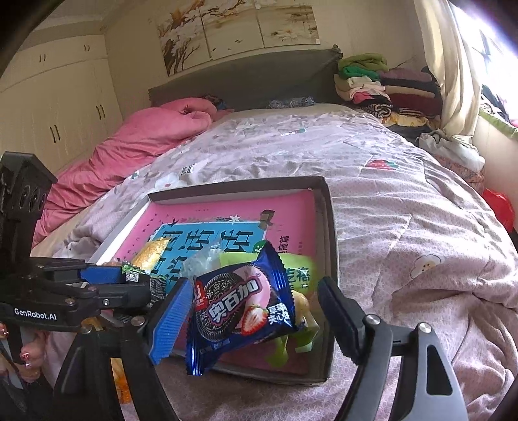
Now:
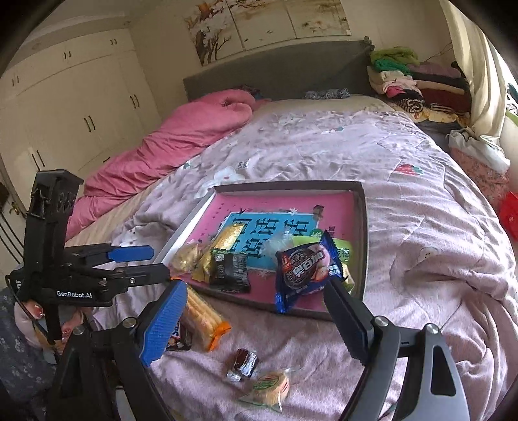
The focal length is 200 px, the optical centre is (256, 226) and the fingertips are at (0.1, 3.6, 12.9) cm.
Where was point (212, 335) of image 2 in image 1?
[118, 387]
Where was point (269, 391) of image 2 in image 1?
out of view
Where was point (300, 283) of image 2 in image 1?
[219, 334]
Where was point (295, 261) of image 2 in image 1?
[214, 294]
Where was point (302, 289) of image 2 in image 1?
[222, 344]
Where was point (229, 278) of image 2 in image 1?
[145, 309]
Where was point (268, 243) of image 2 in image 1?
[195, 262]
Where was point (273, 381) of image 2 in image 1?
out of view
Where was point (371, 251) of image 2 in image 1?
[343, 268]
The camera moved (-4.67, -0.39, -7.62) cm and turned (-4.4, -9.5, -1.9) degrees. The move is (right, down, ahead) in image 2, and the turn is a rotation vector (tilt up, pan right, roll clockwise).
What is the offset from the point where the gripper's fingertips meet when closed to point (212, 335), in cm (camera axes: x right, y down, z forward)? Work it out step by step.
In image 1: (118, 387)
Lens distortion: too large to triangulate
Depth: about 18.9 cm
Right of the camera: about -4.7 cm
Down from the camera: about 11.7 cm
From the fingertips = (right, down, depth) - fingertips = (-4.7, 11.7, 18.9) - (0.1, 3.6, 12.9) = (-4.8, 8.1, 6.0) cm
If I closed now, would that point be between the fingertips? no
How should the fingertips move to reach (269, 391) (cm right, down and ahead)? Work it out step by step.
In image 1: out of view, so can't triangulate
Depth: about 12.9 cm
Right of the camera: about 1.2 cm
Down from the camera: about 14.3 cm
From the fingertips = (right, down, depth) - fingertips = (1.2, 14.3, 12.9) - (0.1, 3.6, 12.9) = (1.1, 10.7, 0.0) cm
If I closed now, would that point be between the fingertips? no
